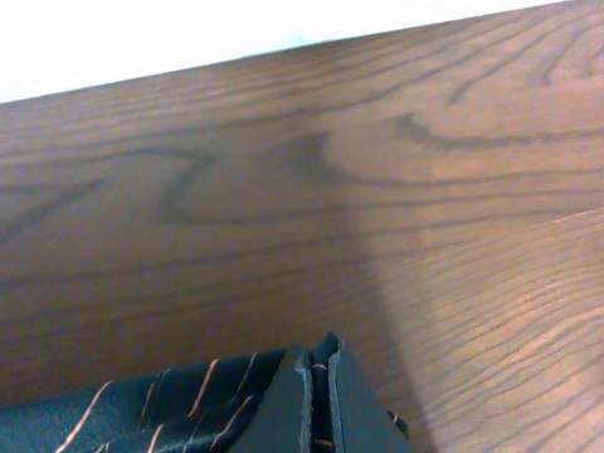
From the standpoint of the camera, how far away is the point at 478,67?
0.29m

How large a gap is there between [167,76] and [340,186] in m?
0.14

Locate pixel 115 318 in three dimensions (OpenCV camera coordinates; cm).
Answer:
(-11.6, 5.8, 25.9)

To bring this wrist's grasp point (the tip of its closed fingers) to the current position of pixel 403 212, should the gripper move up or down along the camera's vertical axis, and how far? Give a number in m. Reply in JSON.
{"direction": "up", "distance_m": 0.044}

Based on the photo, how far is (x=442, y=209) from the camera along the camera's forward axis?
10.90 inches

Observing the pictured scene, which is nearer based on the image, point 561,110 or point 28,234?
point 28,234

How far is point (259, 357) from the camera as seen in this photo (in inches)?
10.17

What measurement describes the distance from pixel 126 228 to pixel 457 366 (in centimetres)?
23.4

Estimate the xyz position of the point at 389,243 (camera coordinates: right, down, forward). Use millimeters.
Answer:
(59, 11, 273)

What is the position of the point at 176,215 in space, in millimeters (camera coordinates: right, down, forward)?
(-81, -7, 268)

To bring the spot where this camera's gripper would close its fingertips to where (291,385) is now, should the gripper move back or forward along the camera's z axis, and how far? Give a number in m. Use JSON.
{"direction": "back", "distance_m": 0.020}

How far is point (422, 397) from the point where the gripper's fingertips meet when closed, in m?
0.20

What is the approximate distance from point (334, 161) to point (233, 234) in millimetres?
83

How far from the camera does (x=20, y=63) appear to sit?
23.9 centimetres

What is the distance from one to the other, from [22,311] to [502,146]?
33.5 cm

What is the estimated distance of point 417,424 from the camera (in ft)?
0.85

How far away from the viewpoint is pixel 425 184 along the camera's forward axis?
0.28 m

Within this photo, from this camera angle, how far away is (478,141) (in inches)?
11.17

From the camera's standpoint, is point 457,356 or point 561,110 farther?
point 561,110

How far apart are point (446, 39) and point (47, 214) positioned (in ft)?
0.97

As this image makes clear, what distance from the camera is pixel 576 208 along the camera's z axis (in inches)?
11.10

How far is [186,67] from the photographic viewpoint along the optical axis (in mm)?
279

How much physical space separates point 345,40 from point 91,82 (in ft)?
0.57

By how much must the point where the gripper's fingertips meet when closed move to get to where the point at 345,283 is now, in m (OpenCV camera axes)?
(0.025, 0.003, 0.173)

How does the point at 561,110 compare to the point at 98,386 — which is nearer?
the point at 98,386
